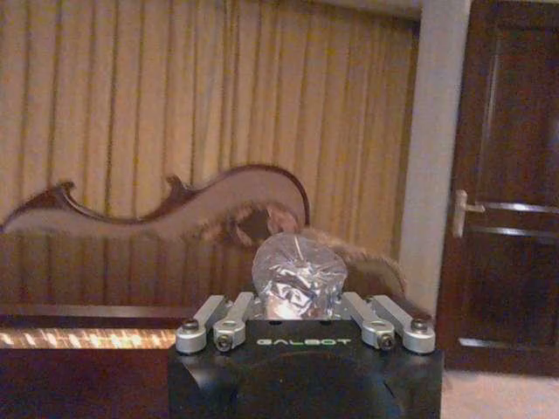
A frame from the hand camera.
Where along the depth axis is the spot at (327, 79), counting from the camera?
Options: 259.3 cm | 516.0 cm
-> 259.3 cm
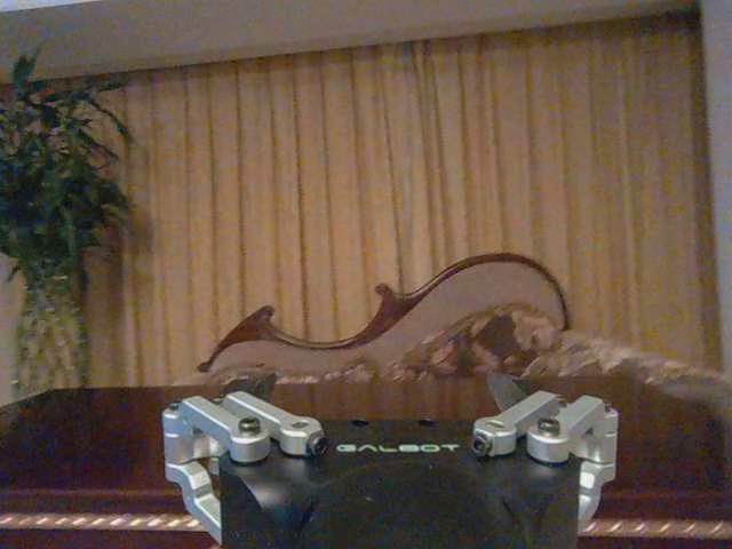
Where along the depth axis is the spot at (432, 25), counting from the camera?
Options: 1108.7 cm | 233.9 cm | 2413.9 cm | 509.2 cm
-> 233.9 cm
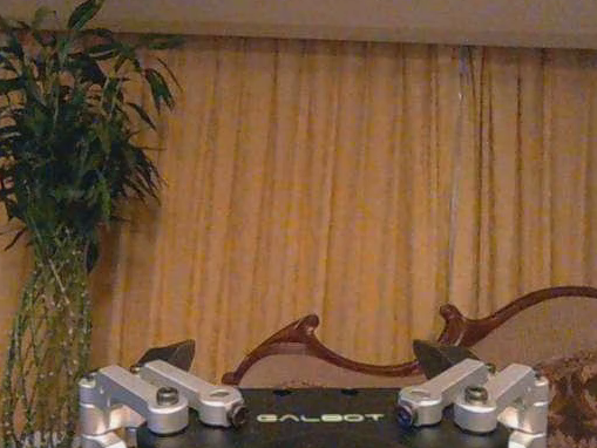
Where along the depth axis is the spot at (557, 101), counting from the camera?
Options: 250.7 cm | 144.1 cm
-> 250.7 cm
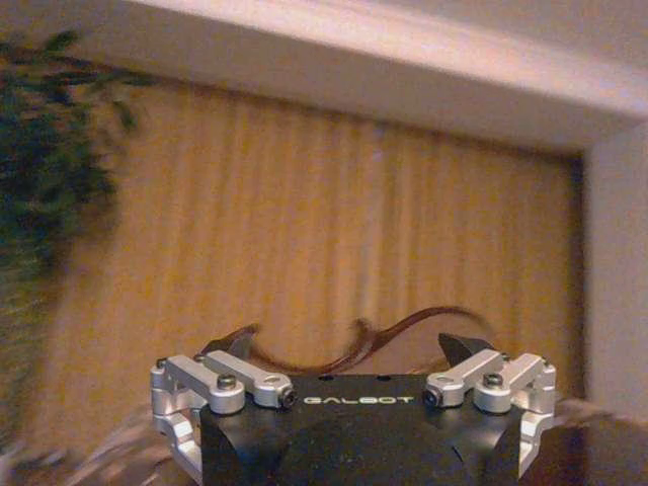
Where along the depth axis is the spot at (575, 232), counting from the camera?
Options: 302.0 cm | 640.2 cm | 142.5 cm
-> 302.0 cm
